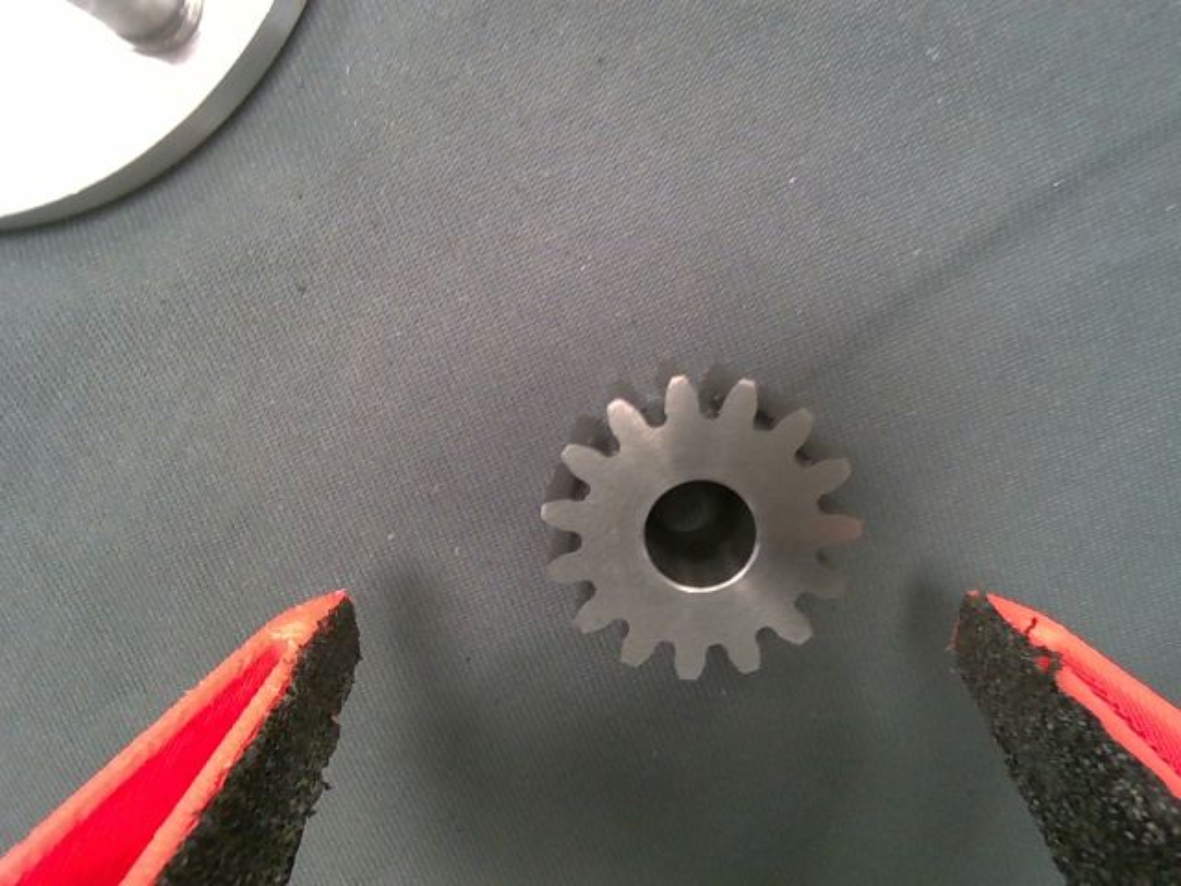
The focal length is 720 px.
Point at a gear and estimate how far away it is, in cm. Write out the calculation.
Position in the image: (703, 526)
Edge pixels: (663, 641), (744, 380)
Size in pixels = sqrt((744 - 663)^2 + (641 - 380)^2) = 273 px
True size ≈ 3.6 cm
Distance from the camera = focal length * true size / size in pixels = 720 * 3.6 / 273 = 9.5 cm
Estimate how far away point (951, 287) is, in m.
0.110
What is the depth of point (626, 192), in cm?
10.8
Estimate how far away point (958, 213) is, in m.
0.108
